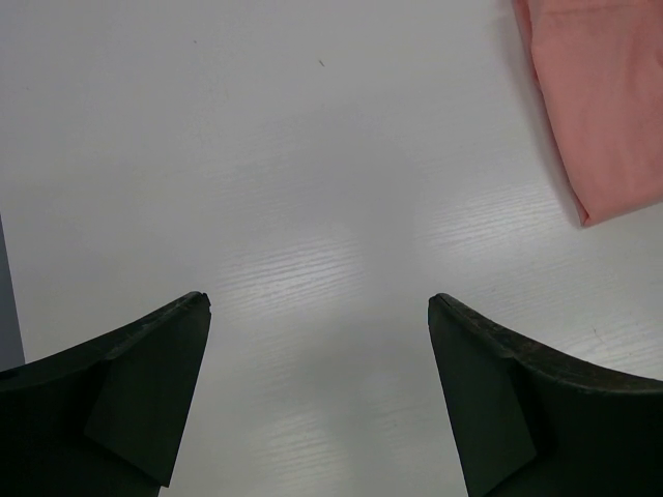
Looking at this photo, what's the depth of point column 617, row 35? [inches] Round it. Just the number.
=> 13
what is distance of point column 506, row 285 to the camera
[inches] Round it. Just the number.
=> 12
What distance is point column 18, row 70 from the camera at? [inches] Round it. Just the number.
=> 13
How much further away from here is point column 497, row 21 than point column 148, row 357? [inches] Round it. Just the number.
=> 9
